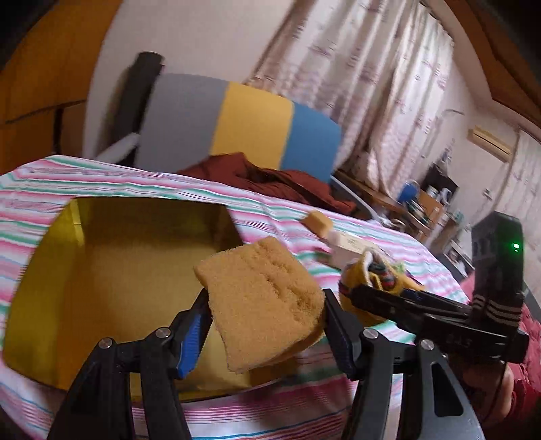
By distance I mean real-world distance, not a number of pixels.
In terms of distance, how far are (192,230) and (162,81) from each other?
36.63 inches

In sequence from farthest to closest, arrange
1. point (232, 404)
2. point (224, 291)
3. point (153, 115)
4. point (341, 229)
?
1. point (153, 115)
2. point (341, 229)
3. point (232, 404)
4. point (224, 291)

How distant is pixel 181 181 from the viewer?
472 mm

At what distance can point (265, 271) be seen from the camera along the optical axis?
0.377 feet

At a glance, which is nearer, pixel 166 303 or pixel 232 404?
pixel 232 404

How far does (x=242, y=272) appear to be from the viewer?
0.112m

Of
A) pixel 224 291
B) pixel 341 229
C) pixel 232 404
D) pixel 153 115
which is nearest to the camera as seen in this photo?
pixel 224 291

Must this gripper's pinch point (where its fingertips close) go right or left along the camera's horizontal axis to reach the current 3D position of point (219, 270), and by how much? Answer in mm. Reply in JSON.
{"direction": "left", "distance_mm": 25}

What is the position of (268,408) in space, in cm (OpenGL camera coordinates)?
(0.3, -16.2, -14.8)

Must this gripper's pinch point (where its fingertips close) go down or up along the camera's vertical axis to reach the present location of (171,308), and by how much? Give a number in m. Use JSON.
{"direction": "down", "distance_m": 0.047}

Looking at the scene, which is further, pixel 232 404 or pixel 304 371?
pixel 304 371

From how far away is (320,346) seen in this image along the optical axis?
0.224 metres

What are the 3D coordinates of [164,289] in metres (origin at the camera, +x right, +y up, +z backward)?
(-0.124, -0.064, -0.228)

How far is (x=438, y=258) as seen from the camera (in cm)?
214.3

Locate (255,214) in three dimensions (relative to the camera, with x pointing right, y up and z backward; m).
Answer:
(-0.022, 0.049, -0.453)

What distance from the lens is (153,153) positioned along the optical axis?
84.8 cm

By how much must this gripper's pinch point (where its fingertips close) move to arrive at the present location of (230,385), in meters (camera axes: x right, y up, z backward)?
(-0.034, -0.106, -0.030)

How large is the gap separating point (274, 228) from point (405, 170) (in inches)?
72.79

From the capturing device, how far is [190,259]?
284 millimetres

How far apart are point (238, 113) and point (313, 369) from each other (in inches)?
41.62

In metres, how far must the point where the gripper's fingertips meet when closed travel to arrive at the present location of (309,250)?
0.293

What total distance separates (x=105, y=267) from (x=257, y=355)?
245 millimetres

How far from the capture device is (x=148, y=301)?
205 millimetres

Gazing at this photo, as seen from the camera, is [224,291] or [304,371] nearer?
[224,291]

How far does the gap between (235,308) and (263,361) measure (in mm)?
29

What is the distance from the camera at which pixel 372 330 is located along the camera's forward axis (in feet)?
0.243

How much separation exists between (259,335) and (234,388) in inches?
4.89
